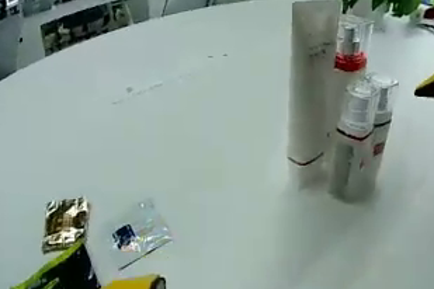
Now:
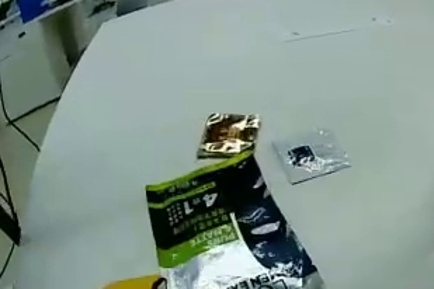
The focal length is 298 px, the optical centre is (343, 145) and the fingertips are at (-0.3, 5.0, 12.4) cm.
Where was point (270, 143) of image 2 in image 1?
[98, 227]
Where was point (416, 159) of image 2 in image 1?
[240, 216]
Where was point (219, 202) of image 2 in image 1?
out of view
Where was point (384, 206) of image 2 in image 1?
[207, 279]
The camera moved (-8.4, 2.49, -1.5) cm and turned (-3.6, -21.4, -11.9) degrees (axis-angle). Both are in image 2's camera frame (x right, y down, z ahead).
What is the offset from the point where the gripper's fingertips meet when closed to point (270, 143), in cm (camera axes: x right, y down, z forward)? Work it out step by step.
Same point in image 1: (98, 227)
Lens distortion: too large to triangulate
Depth ≈ 31.4 cm
Right of the camera ≈ -7.9 cm
Down from the camera ≈ -0.2 cm
Offset = (right, down, depth) − fingertips = (-7.9, -0.2, 31.4) − (-0.3, 5.0, 12.4) = (-7.6, -5.2, 19.0) cm
Is that point where the fingertips would close? no
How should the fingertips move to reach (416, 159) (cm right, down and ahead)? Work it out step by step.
Same point in image 1: (240, 216)
Lens distortion: too large to triangulate
Depth ≈ 31.0 cm
Right of the camera = (x − centre x) × depth / focal length = (416 − 343) × 31.0 / 298 = 7.6 cm
Down from the camera = (y − centre y) × depth / focal length = (159 − 145) × 31.0 / 298 = 1.5 cm
Offset = (right, down, depth) − fingertips = (7.6, 1.5, 31.0) − (-0.3, 5.0, 12.4) = (7.9, -3.5, 18.6) cm
Is that point where the fingertips would close? no
